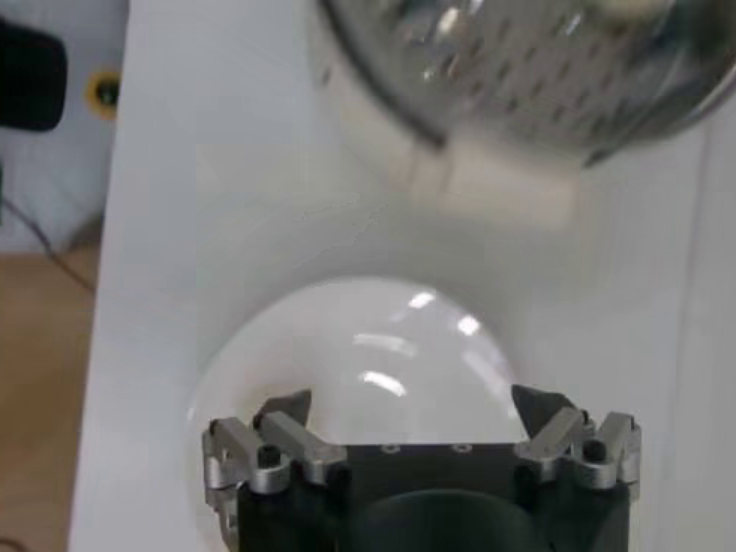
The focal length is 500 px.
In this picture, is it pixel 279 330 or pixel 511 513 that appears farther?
pixel 279 330

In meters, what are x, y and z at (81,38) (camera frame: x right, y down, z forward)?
(-0.490, -0.407, 0.872)

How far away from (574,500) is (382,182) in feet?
1.192

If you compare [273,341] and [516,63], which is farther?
[273,341]

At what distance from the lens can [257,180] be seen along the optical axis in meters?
0.449

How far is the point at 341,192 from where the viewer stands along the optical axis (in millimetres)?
461

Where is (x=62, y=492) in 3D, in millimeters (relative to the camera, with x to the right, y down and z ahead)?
(-691, 490, 1133)

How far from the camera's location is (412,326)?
46.1cm

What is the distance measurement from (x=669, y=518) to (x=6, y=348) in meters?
1.274

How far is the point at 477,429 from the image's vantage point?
1.574 feet

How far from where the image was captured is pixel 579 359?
505mm

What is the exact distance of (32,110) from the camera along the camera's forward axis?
2.829ft

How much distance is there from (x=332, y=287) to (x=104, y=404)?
21.8 cm

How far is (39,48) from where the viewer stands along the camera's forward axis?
85.5 centimetres

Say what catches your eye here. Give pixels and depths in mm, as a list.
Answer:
- bare plate (360, 338): 458 mm

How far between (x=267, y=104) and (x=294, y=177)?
69 millimetres

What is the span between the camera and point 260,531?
0.454 ft
